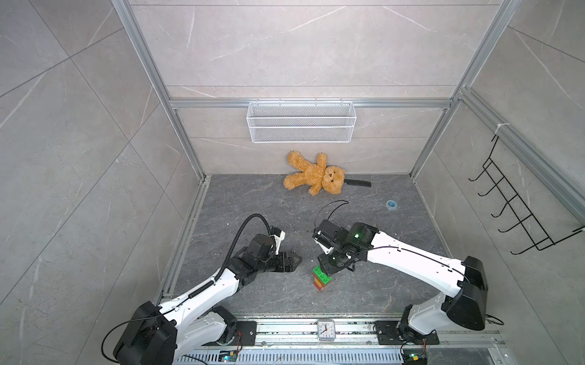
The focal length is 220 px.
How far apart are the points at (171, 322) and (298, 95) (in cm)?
86.0
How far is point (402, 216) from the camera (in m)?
1.067
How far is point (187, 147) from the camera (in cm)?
108.1
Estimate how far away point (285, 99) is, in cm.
91.9
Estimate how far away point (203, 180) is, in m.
1.253
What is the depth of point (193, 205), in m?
1.168
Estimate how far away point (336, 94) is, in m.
0.922
